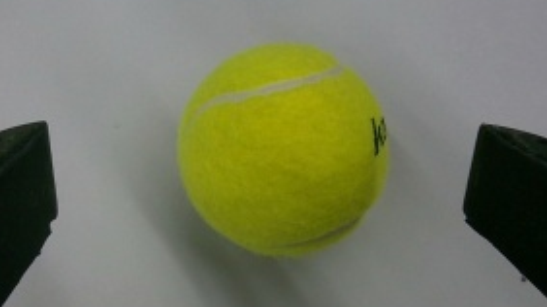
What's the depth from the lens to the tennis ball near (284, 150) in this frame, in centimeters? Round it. about 11 centimeters
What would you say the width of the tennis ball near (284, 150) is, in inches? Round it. about 2 inches
